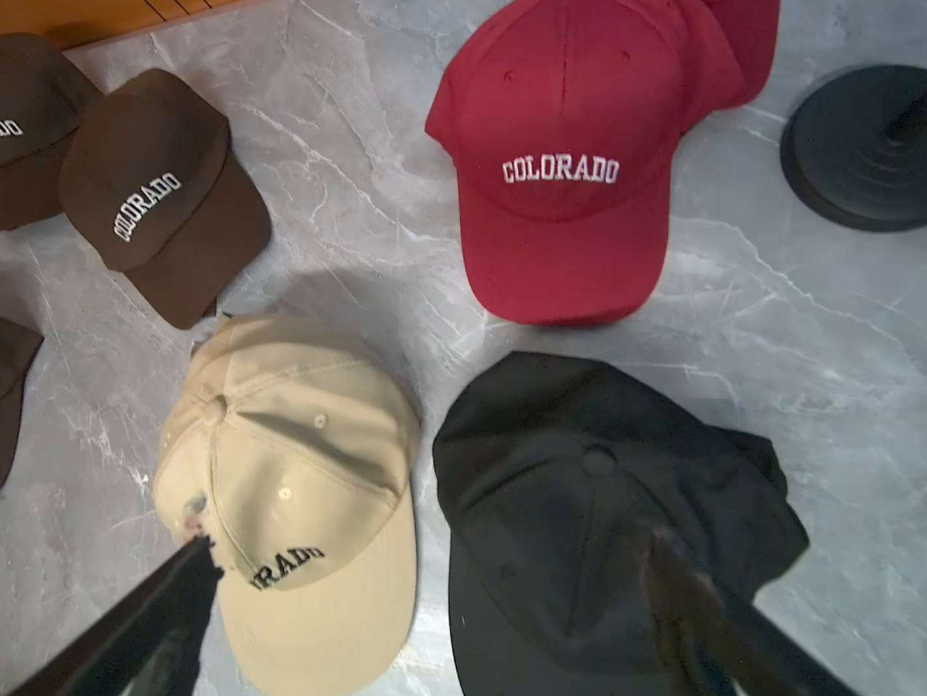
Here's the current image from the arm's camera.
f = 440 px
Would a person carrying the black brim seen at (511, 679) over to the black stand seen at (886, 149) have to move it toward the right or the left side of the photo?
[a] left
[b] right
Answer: b
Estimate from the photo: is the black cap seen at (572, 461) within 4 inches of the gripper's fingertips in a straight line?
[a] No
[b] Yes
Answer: a
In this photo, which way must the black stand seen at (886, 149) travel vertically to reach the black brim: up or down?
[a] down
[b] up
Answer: a
